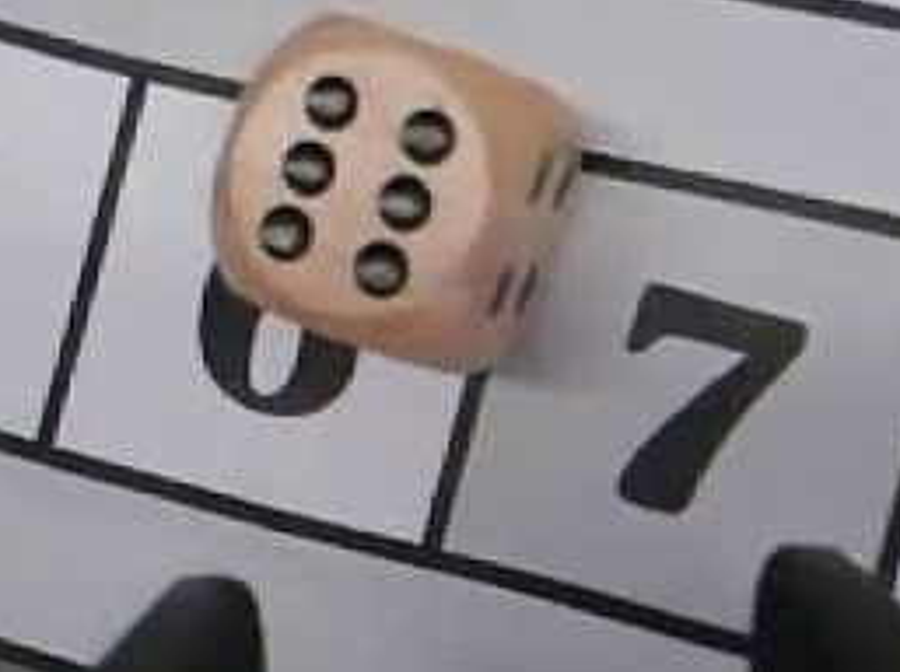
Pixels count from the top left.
Along the camera's viewing axis, the die at <397, 173> is 16 cm out.
The estimated width of the die at <397, 173> is 3 cm.
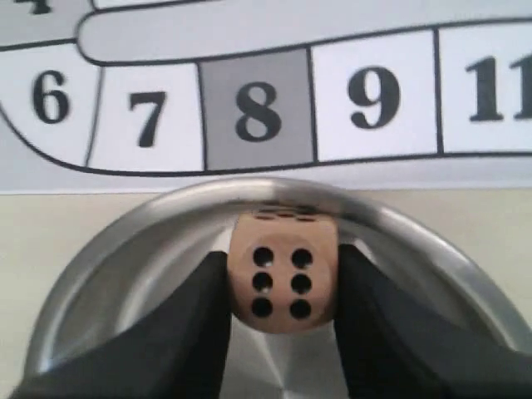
Along the camera's viewing axis, the die at <283, 251> is 11 cm out.
